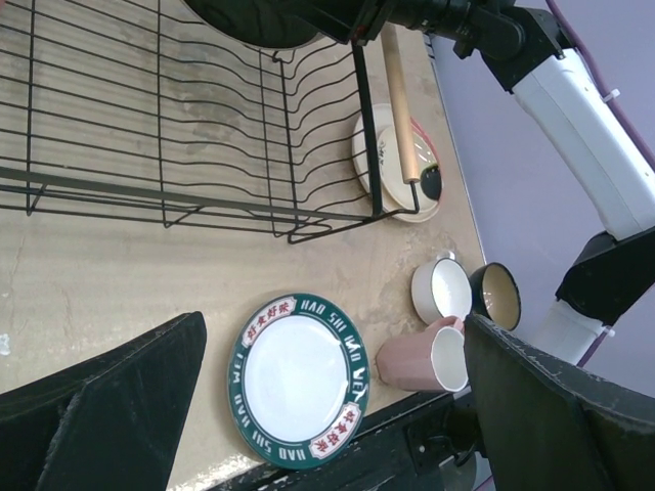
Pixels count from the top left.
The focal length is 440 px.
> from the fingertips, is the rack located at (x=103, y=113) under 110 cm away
Yep.
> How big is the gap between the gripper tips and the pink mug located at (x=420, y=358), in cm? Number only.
43.5
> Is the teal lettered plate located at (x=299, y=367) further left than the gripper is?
Yep.
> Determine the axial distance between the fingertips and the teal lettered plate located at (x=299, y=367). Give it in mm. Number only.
171
